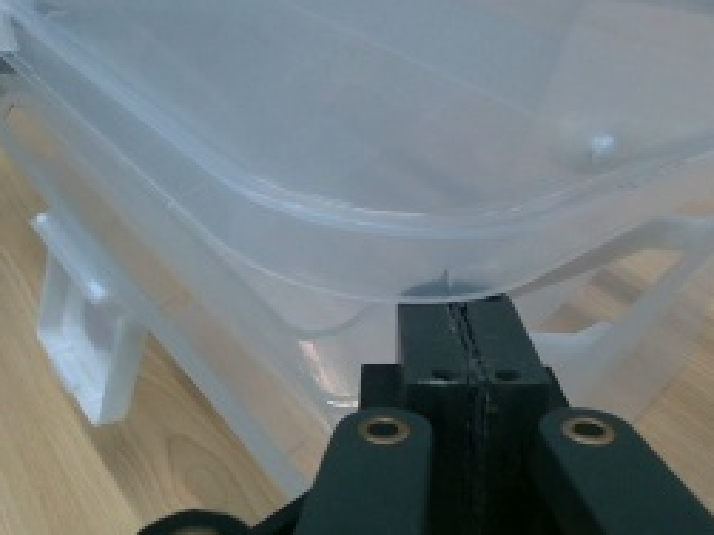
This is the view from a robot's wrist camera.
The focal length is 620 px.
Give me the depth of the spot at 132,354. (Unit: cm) The camera is separated from the spot at 132,354 by 21.9 cm.
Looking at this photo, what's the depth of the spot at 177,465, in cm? The spot at 177,465 lies at roughly 26.7 cm from the camera.
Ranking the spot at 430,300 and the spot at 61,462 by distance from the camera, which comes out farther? In this photo, of the spot at 430,300 and the spot at 61,462, the more distant one is the spot at 61,462.
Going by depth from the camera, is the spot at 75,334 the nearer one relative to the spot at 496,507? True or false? false
